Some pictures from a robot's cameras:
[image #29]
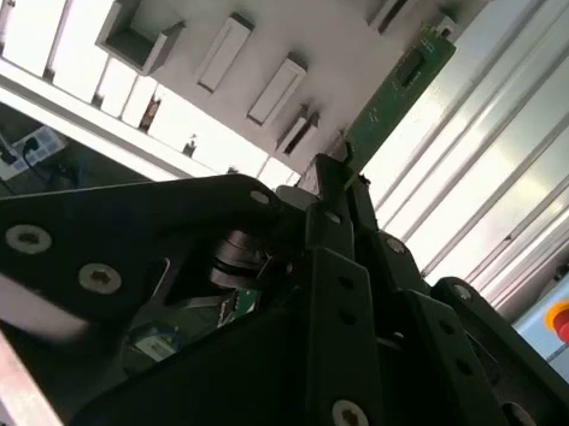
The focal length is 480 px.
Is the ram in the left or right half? Right.
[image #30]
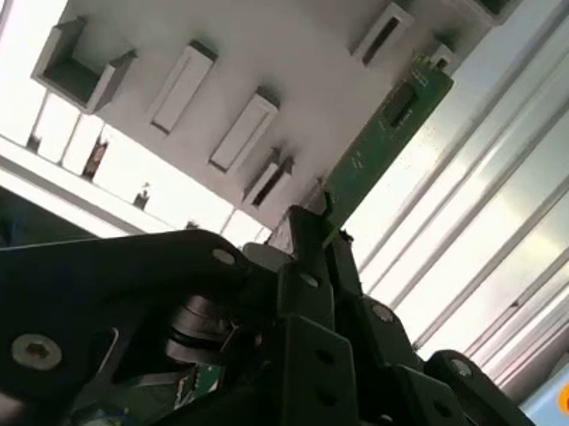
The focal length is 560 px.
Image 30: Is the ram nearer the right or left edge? Right.
